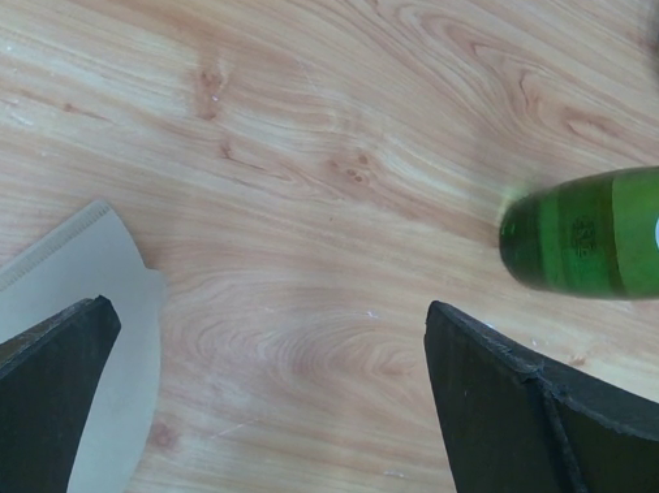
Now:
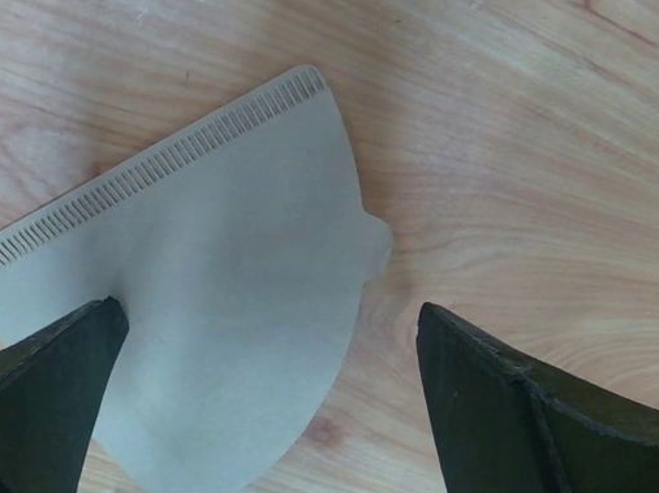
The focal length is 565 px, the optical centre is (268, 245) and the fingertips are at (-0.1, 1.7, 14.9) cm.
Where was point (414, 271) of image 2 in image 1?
[188, 304]
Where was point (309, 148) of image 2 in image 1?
[109, 241]
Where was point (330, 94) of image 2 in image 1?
[113, 211]
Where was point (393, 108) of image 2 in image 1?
[149, 214]
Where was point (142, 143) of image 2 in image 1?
[17, 251]
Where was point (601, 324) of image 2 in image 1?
[305, 318]
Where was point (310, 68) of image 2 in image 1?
[101, 200]
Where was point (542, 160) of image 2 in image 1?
[235, 230]
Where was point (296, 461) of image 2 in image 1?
[148, 468]
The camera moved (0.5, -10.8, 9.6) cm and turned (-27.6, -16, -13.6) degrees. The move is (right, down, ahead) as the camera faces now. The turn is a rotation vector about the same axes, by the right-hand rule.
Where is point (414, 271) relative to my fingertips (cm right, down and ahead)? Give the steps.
Match in image 1: (188, 304)
Lens distortion: small
Without the rotation = (188, 304) rotated by (27.6, 16, 13.6) degrees = (371, 19)
Shift in y = 19 − 271 = -252 px
Pixels from centre = 19 − 245 = -226 px
Depth = (focal length × move down − pixels from centre × move ahead) / shift = (565 × (-10.8) − (-226) × 9.6) / (-252) = (-6102 − (-2169.6)) / (-252) = -3932.4 / (-252) = 15.6 cm
Right of the camera = (x − centre x) × depth / focal length = (414 − 268) × 15.6 / 565 = 4.0 cm
Down from the camera = (y − centre y) × depth / focal length = (271 − 245) × 15.6 / 565 = 0.7 cm
From the fingertips = (right, down, depth) − fingertips = (4.0, 0.7, 15.6) − (-0.1, 1.7, 14.9) = (4.1, -1.0, 0.7) cm
Between the fingers? maybe
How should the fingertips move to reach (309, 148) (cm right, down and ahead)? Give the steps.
Match in image 1: (109, 241)
Lens distortion: small
Without the rotation = (109, 241) rotated by (27.6, 16, 13.6) degrees = (303, -72)
Shift in y = -72 − 148 = -220 px
Pixels from centre = -72 − 245 = -317 px
Depth = (focal length × move down − pixels from centre × move ahead) / shift = (565 × (-10.8) − (-317) × 9.6) / (-220) = (-6102 − (-3043.2)) / (-220) = -3058.8 / (-220) = 13.9 cm
Right of the camera = (x − centre x) × depth / focal length = (309 − 268) × 13.9 / 565 = 1.0 cm
Down from the camera = (y − centre y) × depth / focal length = (148 − 245) × 13.9 / 565 = -2.4 cm
From the fingertips = (right, down, depth) − fingertips = (1.0, -2.4, 13.9) − (-0.1, 1.7, 14.9) = (1.1, -4.1, -1.0) cm
Between the fingers? no
